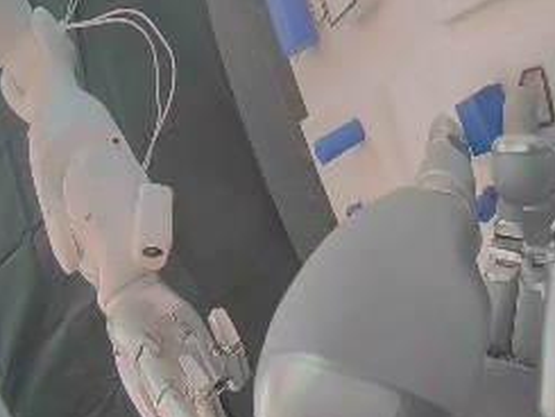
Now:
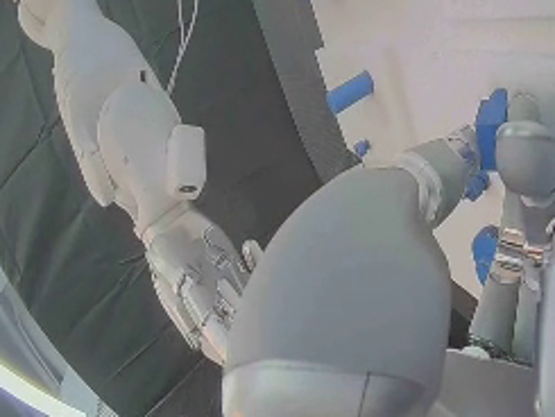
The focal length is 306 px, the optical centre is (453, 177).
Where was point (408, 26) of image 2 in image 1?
[397, 52]
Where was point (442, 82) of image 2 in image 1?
[438, 100]
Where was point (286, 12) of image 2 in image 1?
[268, 97]
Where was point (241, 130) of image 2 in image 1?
[228, 240]
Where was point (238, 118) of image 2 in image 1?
[225, 229]
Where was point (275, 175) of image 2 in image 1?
[265, 286]
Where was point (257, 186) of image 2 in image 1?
[247, 299]
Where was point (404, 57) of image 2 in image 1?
[394, 91]
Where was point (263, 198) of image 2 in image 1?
[255, 310]
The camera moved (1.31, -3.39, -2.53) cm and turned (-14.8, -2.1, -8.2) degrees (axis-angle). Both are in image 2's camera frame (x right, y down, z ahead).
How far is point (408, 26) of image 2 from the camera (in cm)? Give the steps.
Match in image 1: (397, 52)
Lens distortion: too large to triangulate
Depth ≈ 19.2 cm
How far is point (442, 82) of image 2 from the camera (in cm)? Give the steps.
Match in image 1: (438, 100)
Lens distortion: too large to triangulate
Depth ≈ 19.0 cm
